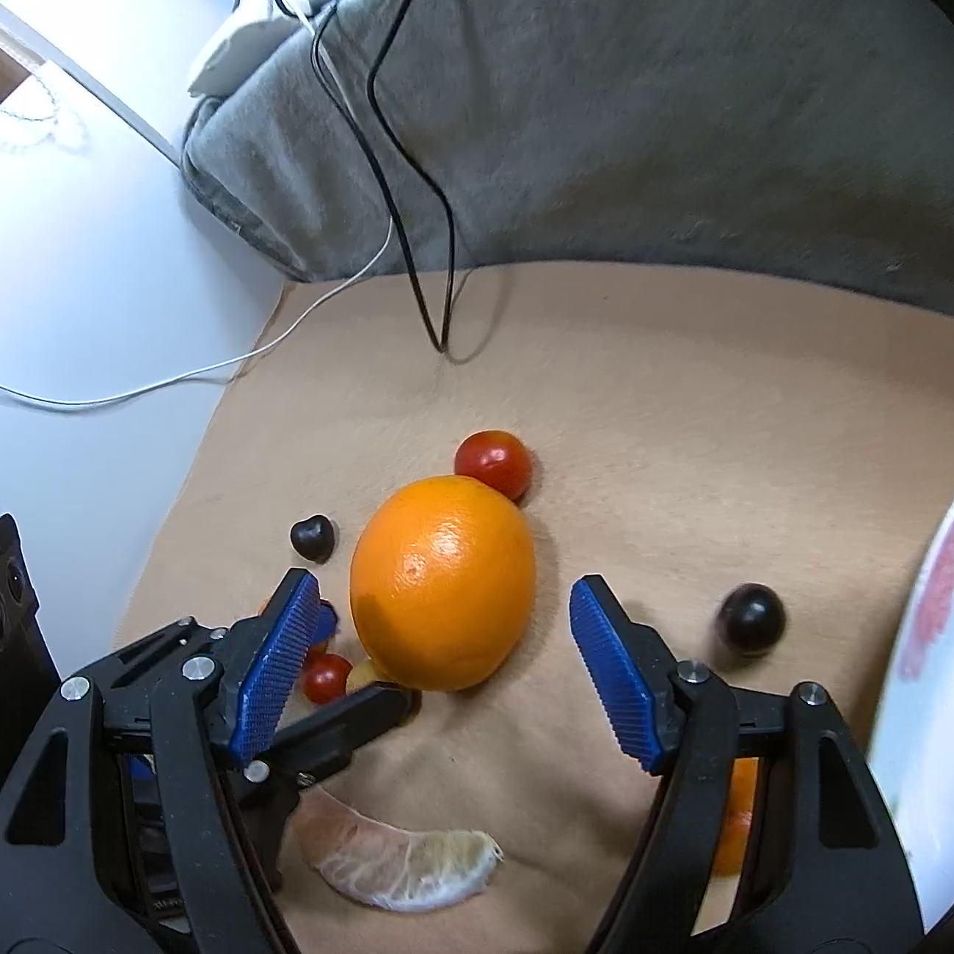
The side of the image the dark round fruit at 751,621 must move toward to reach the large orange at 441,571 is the left.
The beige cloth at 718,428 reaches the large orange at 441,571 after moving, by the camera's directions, 4 in to the left, 2 in down and 1 in back.
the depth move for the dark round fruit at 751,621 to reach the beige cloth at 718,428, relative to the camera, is farther
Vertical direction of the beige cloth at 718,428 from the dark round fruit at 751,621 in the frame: up
